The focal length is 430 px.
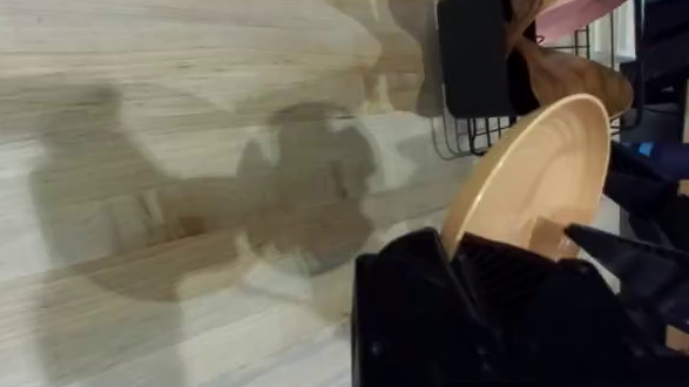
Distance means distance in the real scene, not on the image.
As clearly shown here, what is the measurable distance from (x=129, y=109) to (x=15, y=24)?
0.088 metres

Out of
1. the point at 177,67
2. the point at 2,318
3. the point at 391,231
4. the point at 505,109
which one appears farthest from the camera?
the point at 391,231

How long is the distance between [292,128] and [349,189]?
9.7 centimetres

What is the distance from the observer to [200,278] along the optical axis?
38.8 cm

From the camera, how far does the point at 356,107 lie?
0.487m

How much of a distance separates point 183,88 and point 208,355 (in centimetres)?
24.4

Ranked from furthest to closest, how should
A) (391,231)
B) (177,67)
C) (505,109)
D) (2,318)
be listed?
(391,231)
(505,109)
(177,67)
(2,318)

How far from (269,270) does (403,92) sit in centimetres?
26.9

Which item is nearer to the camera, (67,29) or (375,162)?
(67,29)

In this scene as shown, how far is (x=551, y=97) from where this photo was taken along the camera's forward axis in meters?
0.397

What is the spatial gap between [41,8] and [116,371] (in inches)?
11.16

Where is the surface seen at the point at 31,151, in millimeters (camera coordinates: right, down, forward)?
(-226, -30, 310)

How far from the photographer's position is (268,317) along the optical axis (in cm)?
43.1

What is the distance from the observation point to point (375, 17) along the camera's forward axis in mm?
495

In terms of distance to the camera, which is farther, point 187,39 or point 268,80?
point 268,80

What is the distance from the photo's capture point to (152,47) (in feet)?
1.166

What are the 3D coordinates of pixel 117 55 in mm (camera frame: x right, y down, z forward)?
(-179, -109, 340)

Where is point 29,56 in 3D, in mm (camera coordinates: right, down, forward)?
(-224, -97, 307)

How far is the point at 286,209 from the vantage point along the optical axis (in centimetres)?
43.9

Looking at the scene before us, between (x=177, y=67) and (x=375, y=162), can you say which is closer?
(x=177, y=67)

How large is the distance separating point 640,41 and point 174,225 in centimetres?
90.1

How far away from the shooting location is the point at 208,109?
385 mm

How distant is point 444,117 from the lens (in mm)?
578
